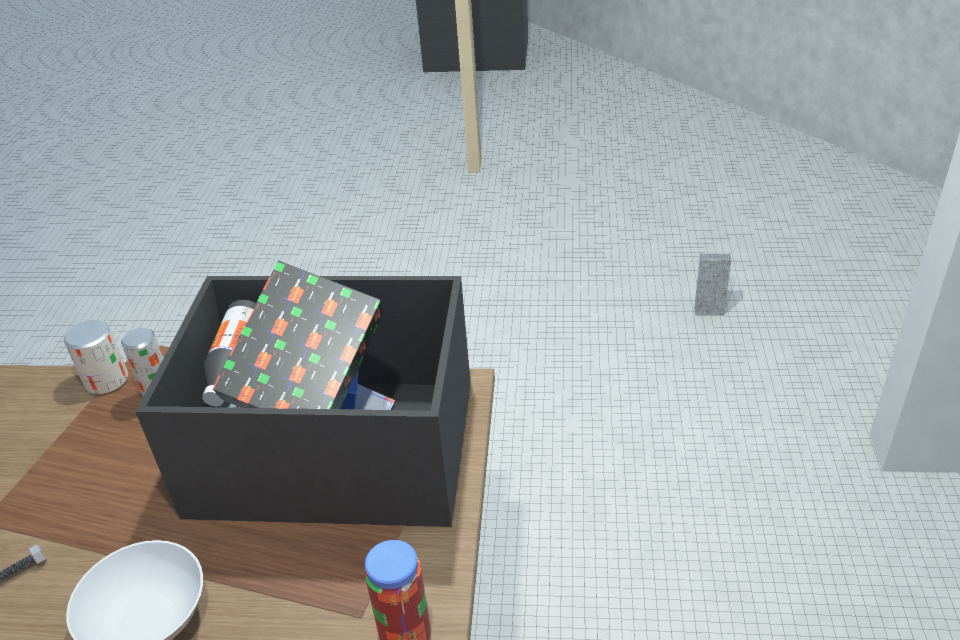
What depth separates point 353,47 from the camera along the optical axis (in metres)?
4.597

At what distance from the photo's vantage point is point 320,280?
128.0 cm

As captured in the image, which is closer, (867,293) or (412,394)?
(412,394)

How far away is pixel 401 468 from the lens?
1219 millimetres

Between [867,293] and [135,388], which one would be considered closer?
[135,388]

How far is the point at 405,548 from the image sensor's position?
1081 mm

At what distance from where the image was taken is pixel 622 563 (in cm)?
210.6

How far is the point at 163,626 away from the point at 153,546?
0.108m

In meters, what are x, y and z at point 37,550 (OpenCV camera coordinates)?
(-0.618, 0.322, 1.271)

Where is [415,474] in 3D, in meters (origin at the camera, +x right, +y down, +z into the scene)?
(-0.087, 0.208, 1.224)

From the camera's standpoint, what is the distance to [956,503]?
218.2 cm

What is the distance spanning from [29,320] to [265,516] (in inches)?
80.63

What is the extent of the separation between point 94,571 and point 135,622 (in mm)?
87

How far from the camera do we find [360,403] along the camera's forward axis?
137.1 centimetres

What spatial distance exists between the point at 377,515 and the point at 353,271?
1.866 m

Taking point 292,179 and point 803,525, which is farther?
point 292,179

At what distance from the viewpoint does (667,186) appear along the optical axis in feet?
11.093
